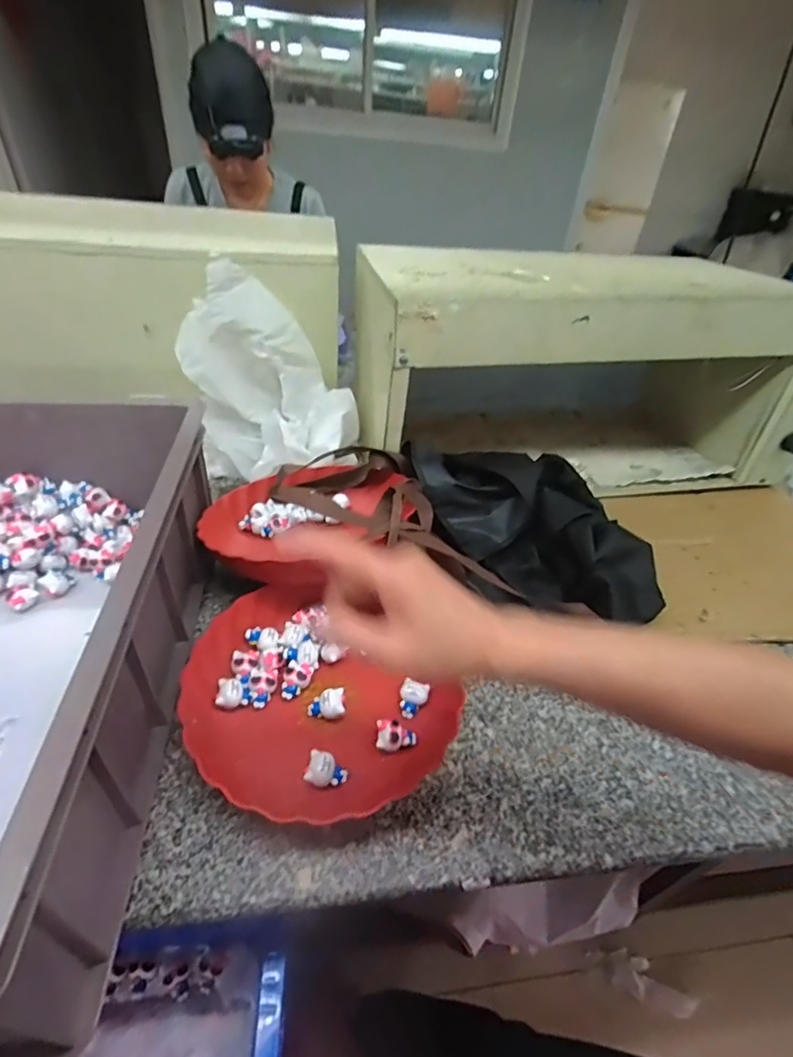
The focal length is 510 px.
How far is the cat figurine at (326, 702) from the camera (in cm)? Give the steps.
Edge pixels: (307, 708), (345, 708)
True span ~ 3.5 cm
Span in pixels = 345 - 307 = 38 px
Depth = focal length * true span / span in pixels = 510 * 3.5 / 38 = 47.0 cm
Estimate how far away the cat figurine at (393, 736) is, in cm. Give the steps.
Edge pixels: (375, 739), (417, 739)
True span ~ 3.7 cm
Span in pixels = 417 - 375 = 42 px
Depth = focal length * true span / span in pixels = 510 * 3.7 / 42 = 44.9 cm
